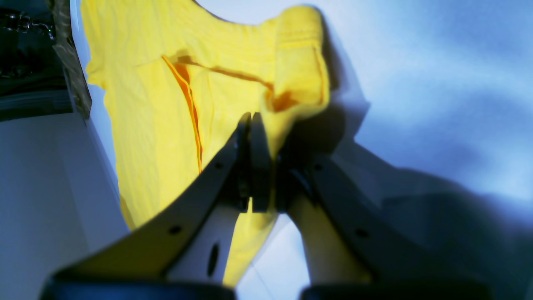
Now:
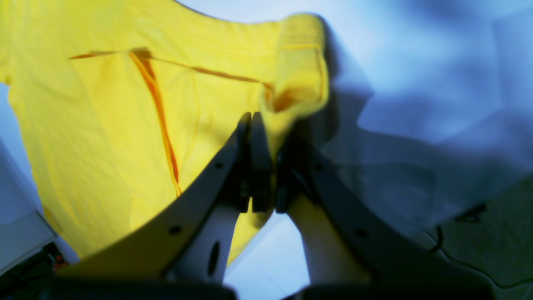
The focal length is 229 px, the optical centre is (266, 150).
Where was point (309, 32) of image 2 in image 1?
moved
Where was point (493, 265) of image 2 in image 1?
out of view
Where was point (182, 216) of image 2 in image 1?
on the gripper
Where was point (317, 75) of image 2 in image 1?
moved
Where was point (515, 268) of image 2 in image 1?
out of view
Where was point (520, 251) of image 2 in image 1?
out of view
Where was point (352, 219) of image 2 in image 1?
on the gripper
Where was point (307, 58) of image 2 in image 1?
moved
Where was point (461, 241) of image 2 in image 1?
out of view
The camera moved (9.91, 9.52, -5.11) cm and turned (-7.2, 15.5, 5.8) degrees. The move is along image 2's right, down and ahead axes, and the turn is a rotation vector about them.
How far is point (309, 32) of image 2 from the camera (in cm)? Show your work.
In image 1: it moved, so can't triangulate
Estimated depth ≈ 11.7 cm
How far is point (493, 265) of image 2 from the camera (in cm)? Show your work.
In image 1: out of view, so can't triangulate
Estimated depth ≈ 79.5 cm
